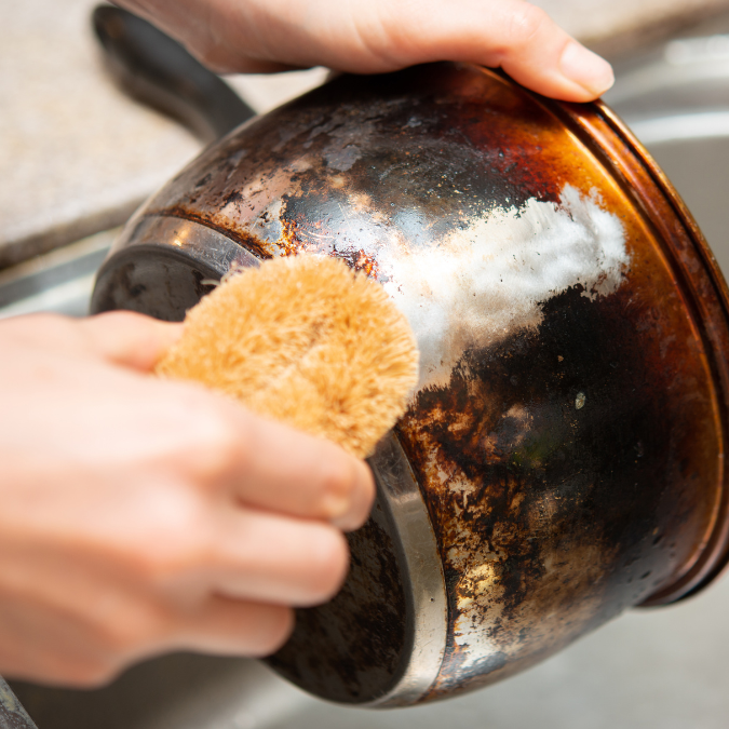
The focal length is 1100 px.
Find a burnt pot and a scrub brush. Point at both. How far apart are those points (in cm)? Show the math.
Burnt pot: at (513, 365), depth ~ 31.8 cm
Scrub brush: at (302, 349), depth ~ 26.7 cm
Difference across the image ~ 5.2 cm
Depth difference = 31.8 - 26.7 = 5.1 cm
Straight-line distance = sqrt(difference across the image**2 + depth difference**2) = sqrt(5.2**2 + 5.1**2) = 7.3 cm
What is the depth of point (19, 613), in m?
0.218
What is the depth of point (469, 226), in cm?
32.4
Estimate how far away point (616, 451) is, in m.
0.335
